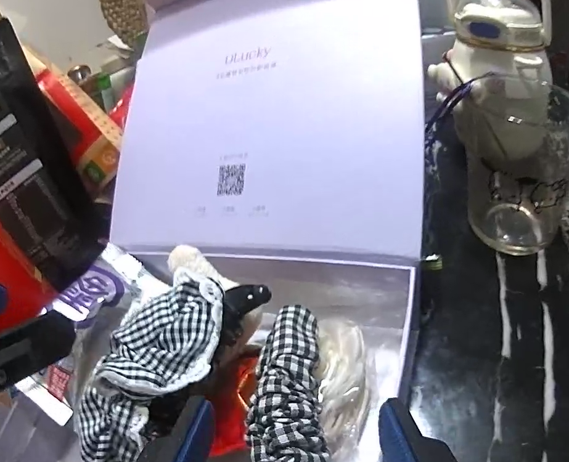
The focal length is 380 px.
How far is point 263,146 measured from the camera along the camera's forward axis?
0.223m

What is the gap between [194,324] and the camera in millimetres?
157

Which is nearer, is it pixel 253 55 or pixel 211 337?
pixel 211 337

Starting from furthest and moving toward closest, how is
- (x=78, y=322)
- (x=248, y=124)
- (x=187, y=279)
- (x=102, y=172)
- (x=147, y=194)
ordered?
1. (x=102, y=172)
2. (x=147, y=194)
3. (x=248, y=124)
4. (x=78, y=322)
5. (x=187, y=279)

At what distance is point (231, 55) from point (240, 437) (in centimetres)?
23.7

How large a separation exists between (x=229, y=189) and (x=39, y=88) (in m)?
0.201

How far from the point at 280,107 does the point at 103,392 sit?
0.182 metres

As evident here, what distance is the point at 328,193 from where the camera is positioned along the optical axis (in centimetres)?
20.2

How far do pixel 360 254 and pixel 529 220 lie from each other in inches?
4.88

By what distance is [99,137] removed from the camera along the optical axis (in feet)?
0.925

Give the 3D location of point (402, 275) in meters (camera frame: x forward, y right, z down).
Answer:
(0.183, 0.059, 0.021)

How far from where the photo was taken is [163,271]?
262mm

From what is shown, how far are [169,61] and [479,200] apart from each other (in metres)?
0.252

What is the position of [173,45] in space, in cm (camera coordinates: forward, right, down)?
(27.4, -8.9, -15.4)

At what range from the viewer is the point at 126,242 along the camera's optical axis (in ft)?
0.866

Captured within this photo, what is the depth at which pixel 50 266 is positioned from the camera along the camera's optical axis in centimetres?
31.4

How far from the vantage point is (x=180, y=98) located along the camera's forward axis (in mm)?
260

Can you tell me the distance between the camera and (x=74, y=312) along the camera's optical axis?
20.1 centimetres

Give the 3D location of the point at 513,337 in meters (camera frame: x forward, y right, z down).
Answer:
(0.192, 0.138, 0.059)

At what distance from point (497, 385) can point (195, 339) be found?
0.163m

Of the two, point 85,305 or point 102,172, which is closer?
point 85,305

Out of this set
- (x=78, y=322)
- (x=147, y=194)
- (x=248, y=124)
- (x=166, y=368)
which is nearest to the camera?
(x=166, y=368)

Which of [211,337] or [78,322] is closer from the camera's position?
[211,337]
